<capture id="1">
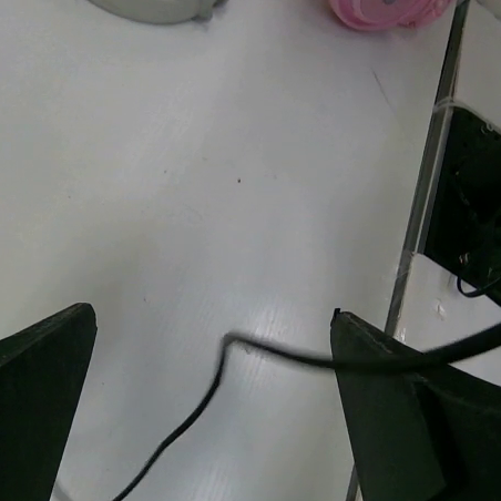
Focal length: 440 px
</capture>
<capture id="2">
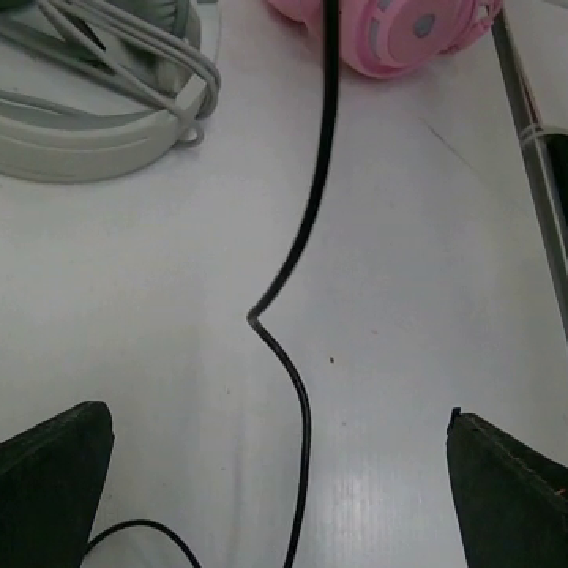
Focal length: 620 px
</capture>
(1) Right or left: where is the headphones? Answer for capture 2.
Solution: Left
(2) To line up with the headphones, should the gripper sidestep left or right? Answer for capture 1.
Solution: Right
